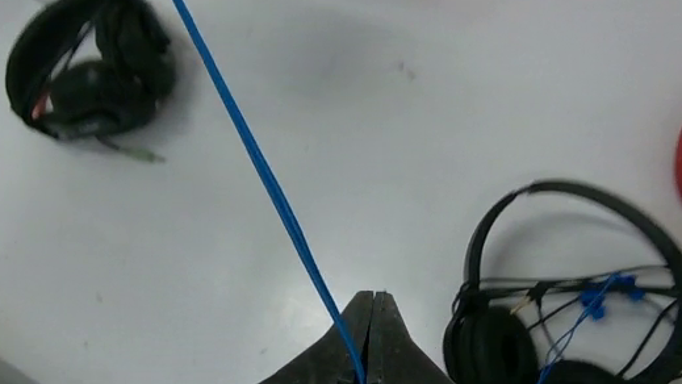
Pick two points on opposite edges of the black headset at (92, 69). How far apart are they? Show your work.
Actual span ≈ 15.6 cm
Edges: (41, 131), (147, 3)
Apparent span = √((147 - 41)² + (131 - 3)²) = 166 px
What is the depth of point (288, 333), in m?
0.405
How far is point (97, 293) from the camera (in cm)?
44.8
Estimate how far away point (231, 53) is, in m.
0.514
